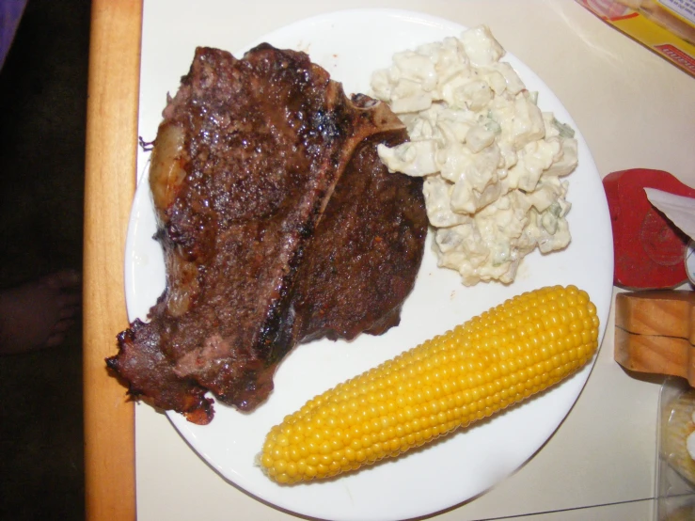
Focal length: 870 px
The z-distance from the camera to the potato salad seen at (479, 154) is 19 in.
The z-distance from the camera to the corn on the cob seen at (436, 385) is 18 in.
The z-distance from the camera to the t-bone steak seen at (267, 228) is 18 in.
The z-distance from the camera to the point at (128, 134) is 20 in.
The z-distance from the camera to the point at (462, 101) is 19 in.
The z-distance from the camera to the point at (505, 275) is 20 in.
